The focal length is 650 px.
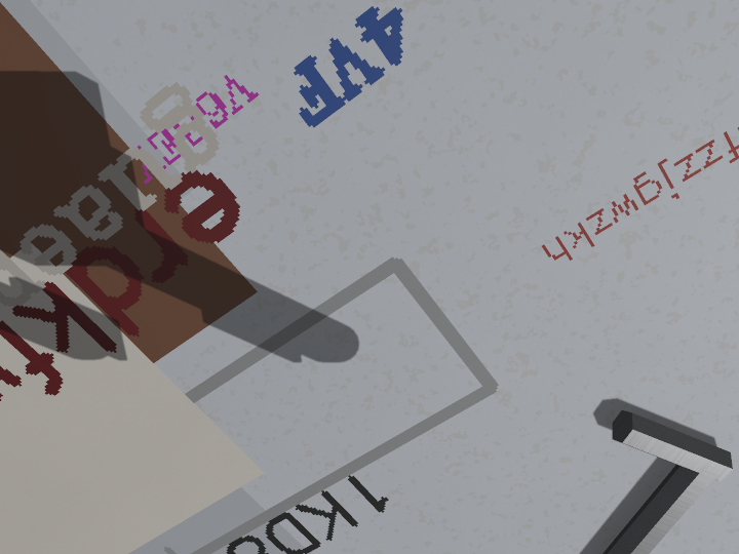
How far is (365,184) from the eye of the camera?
5.30 inches

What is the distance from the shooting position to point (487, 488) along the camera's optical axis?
0.169 metres

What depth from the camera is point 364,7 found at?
0.120 metres

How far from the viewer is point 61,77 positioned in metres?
0.126

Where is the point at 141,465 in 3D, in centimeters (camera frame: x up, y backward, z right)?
(-4.8, -16.6, -5.8)

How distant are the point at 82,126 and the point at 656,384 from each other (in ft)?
0.458

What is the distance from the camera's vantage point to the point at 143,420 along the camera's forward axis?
16.0 cm

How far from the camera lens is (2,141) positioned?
131mm

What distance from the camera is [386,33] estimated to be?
0.401ft

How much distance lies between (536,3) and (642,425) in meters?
0.097

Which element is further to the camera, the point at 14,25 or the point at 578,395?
the point at 578,395

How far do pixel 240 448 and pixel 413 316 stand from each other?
5.7 centimetres

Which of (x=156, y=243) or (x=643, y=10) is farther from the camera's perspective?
(x=156, y=243)

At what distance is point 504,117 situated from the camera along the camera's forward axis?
0.129 m

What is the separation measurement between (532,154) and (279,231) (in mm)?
55

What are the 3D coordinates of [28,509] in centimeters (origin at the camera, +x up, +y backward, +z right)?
(-6.2, -17.3, -9.1)
